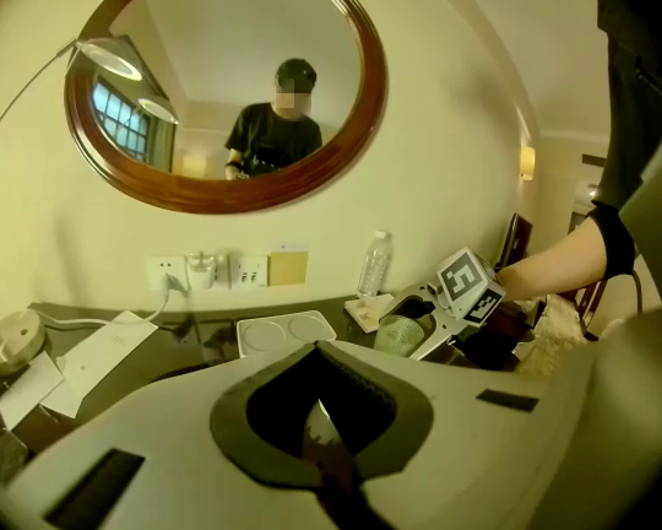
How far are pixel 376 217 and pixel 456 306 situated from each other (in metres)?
0.383

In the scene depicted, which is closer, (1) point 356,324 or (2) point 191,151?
(2) point 191,151

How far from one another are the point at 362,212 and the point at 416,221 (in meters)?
0.261

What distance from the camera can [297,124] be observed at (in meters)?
0.339

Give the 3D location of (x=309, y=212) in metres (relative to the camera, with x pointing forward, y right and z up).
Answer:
(0.444, -0.052, 0.129)

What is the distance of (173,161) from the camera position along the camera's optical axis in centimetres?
25.1

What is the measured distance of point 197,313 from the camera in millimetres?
386

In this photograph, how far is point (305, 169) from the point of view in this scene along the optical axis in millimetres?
375

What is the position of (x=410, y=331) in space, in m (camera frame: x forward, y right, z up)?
(0.293, 0.131, -0.111)

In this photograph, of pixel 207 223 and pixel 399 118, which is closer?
pixel 207 223

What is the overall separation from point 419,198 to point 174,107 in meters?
0.748

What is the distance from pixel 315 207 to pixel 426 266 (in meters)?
0.595

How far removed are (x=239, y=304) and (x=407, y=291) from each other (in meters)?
0.395

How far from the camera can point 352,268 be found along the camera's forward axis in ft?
1.891

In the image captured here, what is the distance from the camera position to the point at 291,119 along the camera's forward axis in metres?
0.330

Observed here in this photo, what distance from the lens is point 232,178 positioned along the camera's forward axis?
318 millimetres

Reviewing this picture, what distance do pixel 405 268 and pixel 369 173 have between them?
397 millimetres

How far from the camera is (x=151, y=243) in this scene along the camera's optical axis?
0.292 meters

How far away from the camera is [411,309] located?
324 millimetres

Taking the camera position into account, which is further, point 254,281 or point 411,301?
point 254,281

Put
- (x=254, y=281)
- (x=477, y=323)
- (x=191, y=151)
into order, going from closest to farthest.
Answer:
(x=477, y=323) < (x=191, y=151) < (x=254, y=281)

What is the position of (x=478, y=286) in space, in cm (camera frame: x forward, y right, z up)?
(20.4, 18.5, -3.0)

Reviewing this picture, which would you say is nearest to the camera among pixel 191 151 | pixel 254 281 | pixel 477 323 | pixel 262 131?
pixel 477 323
